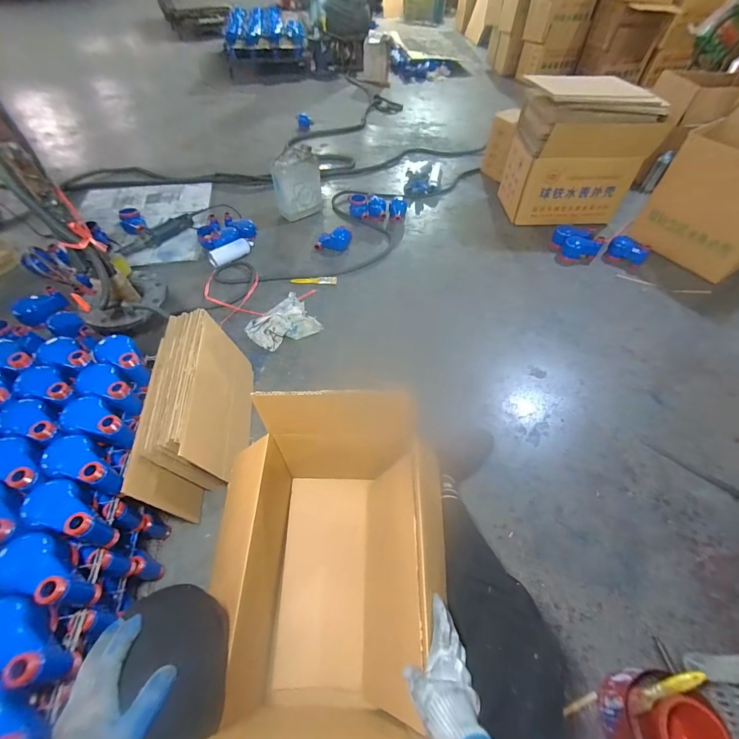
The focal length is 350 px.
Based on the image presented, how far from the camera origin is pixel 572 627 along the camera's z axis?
2.313ft

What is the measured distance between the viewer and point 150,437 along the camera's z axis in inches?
27.44

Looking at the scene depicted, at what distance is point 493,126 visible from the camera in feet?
5.636

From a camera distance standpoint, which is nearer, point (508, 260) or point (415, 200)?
point (508, 260)

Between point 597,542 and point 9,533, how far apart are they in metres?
1.105

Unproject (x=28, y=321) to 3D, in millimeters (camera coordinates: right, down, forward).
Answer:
(-1067, -149, 1102)

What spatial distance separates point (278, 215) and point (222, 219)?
0.762 ft

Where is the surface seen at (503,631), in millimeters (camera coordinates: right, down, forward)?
(188, 369, 497)

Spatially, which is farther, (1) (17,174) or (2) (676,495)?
(2) (676,495)

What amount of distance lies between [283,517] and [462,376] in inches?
23.51

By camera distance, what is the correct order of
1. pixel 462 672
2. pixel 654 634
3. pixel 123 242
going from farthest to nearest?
pixel 123 242 > pixel 654 634 > pixel 462 672

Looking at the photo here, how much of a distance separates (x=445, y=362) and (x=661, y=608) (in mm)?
711

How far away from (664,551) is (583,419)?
0.349m

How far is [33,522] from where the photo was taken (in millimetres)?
562

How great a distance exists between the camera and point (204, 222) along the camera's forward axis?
56.51 inches

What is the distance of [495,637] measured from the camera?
0.500 meters

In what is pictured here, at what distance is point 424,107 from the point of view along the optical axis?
2.328m

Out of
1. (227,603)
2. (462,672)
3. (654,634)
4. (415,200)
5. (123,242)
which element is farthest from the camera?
(415,200)

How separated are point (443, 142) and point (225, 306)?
1.654m

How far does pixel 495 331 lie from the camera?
1145 millimetres

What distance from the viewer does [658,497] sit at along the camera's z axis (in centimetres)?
86.5

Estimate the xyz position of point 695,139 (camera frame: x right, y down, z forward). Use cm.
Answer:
(111.4, -78.6, 120.4)

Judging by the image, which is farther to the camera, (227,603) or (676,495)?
(676,495)
